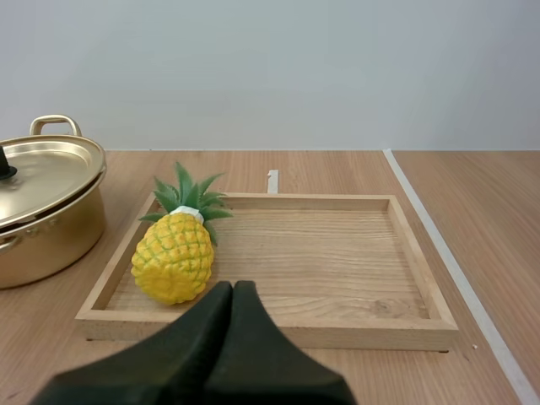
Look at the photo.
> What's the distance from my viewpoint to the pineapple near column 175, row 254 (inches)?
8.7
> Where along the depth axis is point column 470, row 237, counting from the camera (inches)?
12.6
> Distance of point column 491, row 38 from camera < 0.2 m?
No.
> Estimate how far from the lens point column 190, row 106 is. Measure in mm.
448
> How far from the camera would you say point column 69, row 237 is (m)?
0.280
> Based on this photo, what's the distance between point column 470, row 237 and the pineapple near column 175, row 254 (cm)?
27.9
